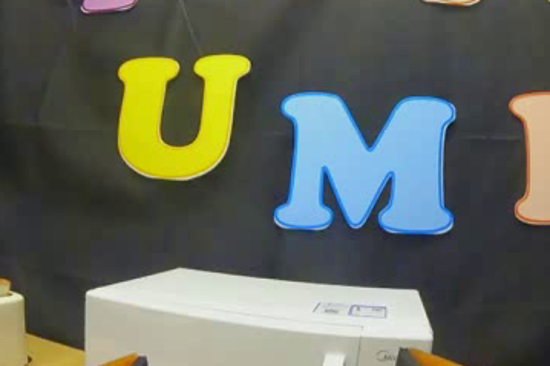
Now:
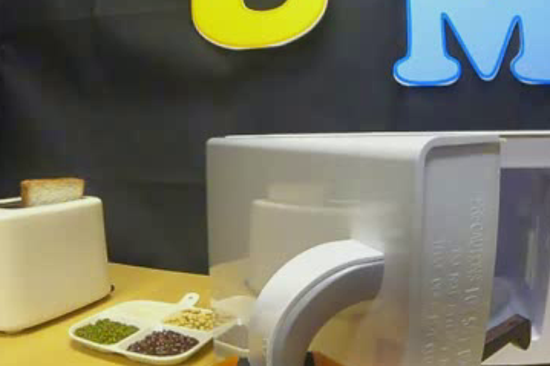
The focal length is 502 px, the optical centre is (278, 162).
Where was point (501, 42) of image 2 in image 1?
[373, 195]
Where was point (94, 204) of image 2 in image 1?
[18, 300]
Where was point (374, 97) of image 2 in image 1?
[259, 234]
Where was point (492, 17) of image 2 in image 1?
[368, 172]
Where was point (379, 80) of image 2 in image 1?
[264, 220]
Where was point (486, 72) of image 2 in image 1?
[355, 221]
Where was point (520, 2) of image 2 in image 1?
[396, 159]
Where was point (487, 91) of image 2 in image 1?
[354, 238]
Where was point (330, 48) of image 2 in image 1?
[229, 184]
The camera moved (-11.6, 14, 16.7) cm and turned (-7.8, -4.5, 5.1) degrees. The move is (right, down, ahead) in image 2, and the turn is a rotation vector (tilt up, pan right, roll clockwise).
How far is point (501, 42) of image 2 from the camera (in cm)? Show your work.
In image 1: (373, 195)
Lens distortion: too large to triangulate
Depth ≈ 73.8 cm
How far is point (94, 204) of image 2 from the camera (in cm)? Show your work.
In image 1: (18, 300)
Lens distortion: too large to triangulate
Depth ≈ 62.9 cm
